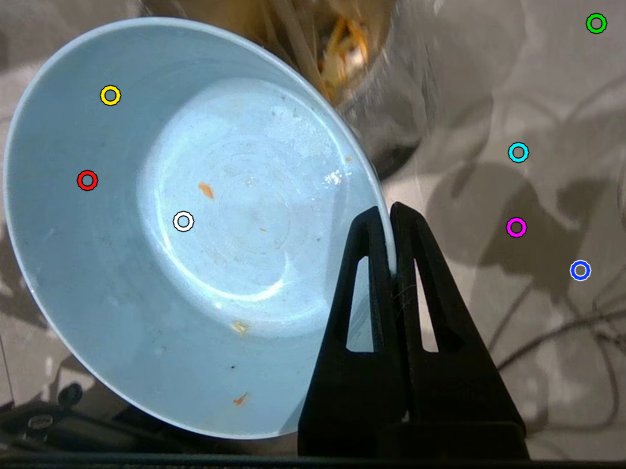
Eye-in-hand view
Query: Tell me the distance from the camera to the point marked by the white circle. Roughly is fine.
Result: 0.17 m
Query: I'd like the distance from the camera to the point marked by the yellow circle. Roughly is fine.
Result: 0.14 m
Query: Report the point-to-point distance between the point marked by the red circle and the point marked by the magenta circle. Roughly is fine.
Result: 0.52 m
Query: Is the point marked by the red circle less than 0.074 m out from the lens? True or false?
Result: False
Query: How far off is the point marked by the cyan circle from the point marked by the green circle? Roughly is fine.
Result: 0.19 m
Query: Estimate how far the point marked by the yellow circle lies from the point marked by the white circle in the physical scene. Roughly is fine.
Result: 0.05 m
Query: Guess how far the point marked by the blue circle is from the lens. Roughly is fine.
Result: 0.52 m
